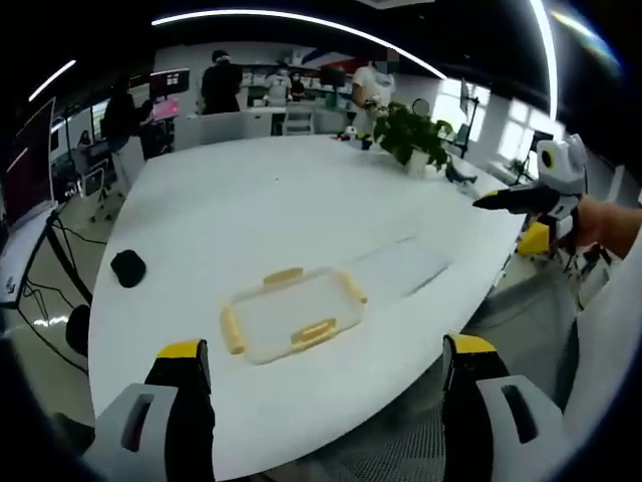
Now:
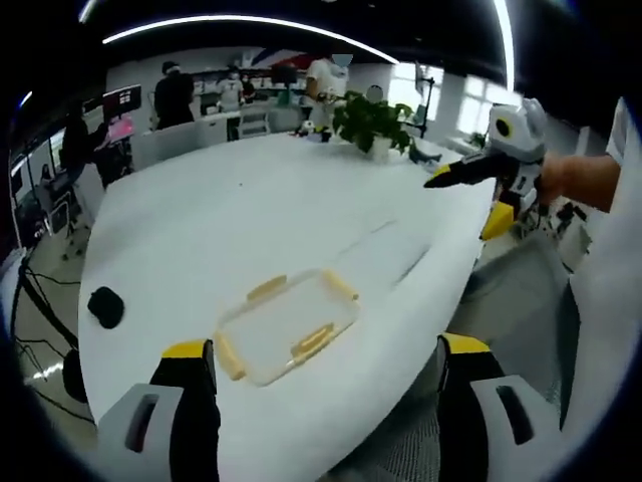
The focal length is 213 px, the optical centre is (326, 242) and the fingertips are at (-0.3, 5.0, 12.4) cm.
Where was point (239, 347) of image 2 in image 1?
[244, 326]
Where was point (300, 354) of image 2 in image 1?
[300, 342]
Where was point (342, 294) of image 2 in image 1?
[351, 296]
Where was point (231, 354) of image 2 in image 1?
[235, 330]
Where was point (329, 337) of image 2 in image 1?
[331, 332]
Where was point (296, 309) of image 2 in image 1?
[305, 301]
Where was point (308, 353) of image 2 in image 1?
[308, 343]
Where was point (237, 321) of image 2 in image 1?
[248, 303]
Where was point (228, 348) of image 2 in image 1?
[233, 324]
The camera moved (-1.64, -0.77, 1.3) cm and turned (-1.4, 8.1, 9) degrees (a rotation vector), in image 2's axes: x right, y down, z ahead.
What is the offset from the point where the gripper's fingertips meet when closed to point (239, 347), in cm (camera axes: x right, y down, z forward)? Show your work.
In image 1: (244, 326)
Lens distortion: too large to triangulate
Depth ≈ 22.6 cm
Right of the camera ≈ -10.7 cm
Down from the camera ≈ 13.1 cm
Offset = (right, down, depth) - fingertips = (-10.7, 13.1, 22.6) - (-0.3, 5.0, 12.4) = (-10.4, 8.1, 10.2) cm
Between the fingers? no
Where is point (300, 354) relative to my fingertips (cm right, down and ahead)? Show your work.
In image 1: (300, 342)
Lens distortion: too large to triangulate
Depth ≈ 21.7 cm
Right of the camera ≈ -2.9 cm
Down from the camera ≈ 12.8 cm
Offset = (right, down, depth) - fingertips = (-2.9, 12.8, 21.7) - (-0.3, 5.0, 12.4) = (-2.6, 7.8, 9.3) cm
Between the fingers? no
